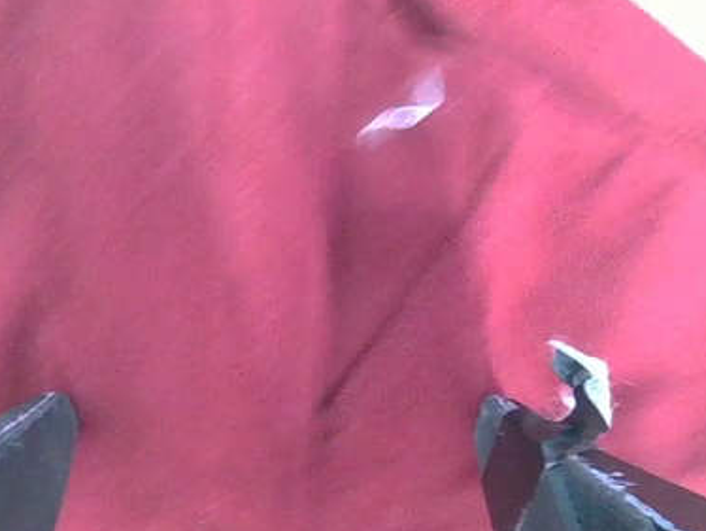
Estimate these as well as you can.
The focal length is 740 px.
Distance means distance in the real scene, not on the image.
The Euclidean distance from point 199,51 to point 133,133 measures 2.0 centimeters.
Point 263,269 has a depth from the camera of 14.8 centimeters.
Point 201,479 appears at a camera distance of 15.4 centimeters.
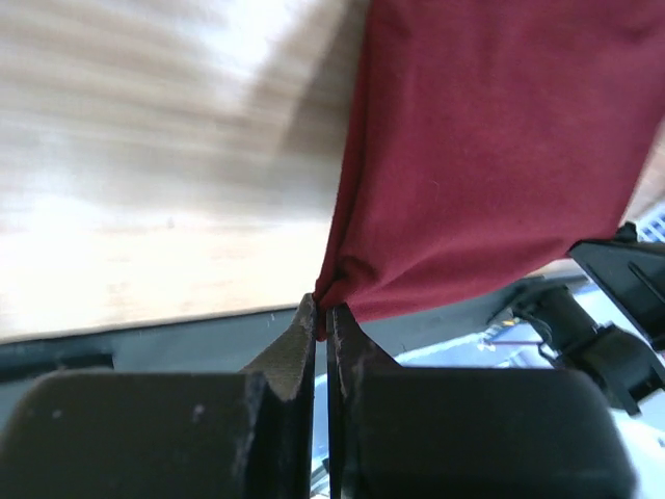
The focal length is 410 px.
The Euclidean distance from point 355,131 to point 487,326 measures 44.7 centimeters.
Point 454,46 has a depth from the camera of 14.2 centimeters.
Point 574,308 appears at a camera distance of 49.2 centimeters.
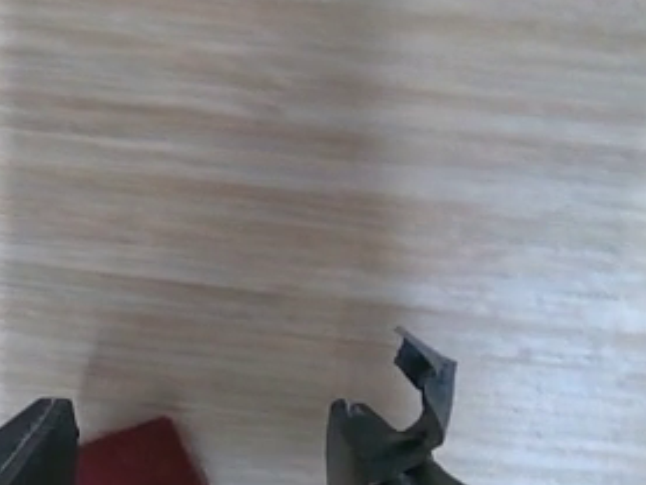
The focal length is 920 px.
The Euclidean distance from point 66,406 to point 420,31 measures 7.9 centimeters.
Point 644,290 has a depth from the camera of 14.9 centimeters.
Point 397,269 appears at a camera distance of 14.8 centimeters.
